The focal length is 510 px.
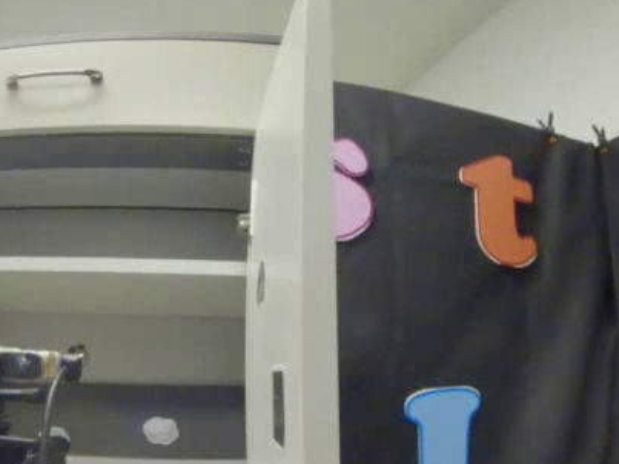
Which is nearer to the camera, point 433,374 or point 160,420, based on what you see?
point 160,420

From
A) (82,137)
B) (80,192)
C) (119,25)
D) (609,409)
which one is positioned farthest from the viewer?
(119,25)

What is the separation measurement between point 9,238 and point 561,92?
56.11 inches

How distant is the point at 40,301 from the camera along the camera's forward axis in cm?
55.4

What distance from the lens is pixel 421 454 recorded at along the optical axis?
0.787 meters

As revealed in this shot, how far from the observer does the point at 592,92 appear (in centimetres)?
117.3

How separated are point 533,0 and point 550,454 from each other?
167.1 cm

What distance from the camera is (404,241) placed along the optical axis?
893mm

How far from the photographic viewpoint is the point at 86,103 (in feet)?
1.535

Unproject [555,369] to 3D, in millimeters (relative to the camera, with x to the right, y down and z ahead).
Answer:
(479, 287, 839)

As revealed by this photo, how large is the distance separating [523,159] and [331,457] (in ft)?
3.353

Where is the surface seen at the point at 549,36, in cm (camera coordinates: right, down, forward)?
(75.9, -78.0, 140.1)

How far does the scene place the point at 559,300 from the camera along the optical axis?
89.1 centimetres

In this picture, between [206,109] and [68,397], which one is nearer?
[206,109]

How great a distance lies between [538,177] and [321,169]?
3.117 feet

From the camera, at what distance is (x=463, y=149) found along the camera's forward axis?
0.997 metres

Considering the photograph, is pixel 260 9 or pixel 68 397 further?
pixel 260 9

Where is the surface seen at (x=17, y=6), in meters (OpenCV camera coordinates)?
(-1.149, -1.083, 1.545)

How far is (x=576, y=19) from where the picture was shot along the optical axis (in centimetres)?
128.1

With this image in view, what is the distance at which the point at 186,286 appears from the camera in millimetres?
476

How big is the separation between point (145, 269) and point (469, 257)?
654 mm

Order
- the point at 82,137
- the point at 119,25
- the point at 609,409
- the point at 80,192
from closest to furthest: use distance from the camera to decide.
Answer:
the point at 82,137 → the point at 80,192 → the point at 609,409 → the point at 119,25

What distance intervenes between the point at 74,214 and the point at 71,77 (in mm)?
283
